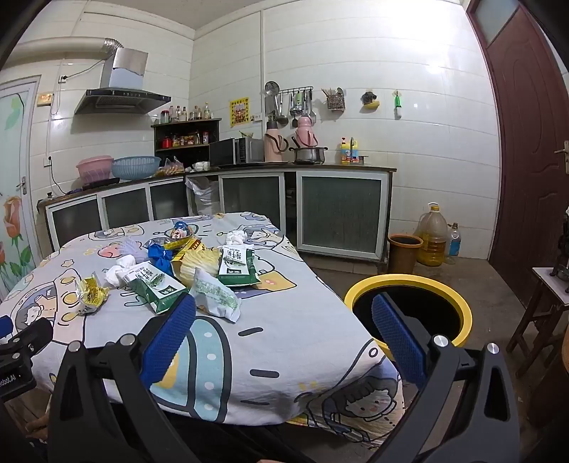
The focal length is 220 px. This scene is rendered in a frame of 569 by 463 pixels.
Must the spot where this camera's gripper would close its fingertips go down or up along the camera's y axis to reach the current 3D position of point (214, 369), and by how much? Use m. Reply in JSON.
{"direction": "down", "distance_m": 0.112}

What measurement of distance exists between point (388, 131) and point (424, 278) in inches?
63.87

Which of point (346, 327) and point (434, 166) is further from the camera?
point (434, 166)

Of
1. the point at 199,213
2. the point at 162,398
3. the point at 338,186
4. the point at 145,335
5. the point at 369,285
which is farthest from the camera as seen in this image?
the point at 199,213

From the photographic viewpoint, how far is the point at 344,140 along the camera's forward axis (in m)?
1.744

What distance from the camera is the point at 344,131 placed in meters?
1.761

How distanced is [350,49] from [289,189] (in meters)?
1.545

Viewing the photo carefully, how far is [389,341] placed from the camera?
0.082 meters

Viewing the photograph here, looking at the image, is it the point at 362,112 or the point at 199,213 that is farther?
the point at 199,213

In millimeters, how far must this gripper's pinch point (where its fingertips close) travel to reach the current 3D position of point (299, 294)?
224

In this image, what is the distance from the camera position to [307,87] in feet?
5.762

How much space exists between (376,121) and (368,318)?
175.1 cm

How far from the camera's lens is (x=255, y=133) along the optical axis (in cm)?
211.5

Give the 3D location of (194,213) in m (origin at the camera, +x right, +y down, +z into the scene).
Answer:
(-0.882, -0.178, 2.019)

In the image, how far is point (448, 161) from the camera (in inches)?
56.51

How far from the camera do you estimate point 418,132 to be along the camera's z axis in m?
1.487

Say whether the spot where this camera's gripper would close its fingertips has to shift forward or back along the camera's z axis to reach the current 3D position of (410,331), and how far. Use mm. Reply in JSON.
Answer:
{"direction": "back", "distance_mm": 59}

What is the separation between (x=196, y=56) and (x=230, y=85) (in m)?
0.940

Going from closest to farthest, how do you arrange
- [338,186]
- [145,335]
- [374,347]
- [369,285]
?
1. [145,335]
2. [374,347]
3. [369,285]
4. [338,186]

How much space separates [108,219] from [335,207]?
1685 millimetres

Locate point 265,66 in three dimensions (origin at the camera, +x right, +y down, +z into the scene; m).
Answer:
(-0.204, -1.767, 1.841)

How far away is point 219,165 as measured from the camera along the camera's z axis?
1.973m

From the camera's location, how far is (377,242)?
1.363 metres

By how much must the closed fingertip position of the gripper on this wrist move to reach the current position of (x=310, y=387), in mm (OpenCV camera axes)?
(28, 135, 66)

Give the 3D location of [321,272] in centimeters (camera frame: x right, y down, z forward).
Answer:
(26.5, 29.2, 154.5)

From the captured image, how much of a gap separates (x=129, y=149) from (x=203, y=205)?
3.639 ft

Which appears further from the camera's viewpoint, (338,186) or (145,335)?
(338,186)
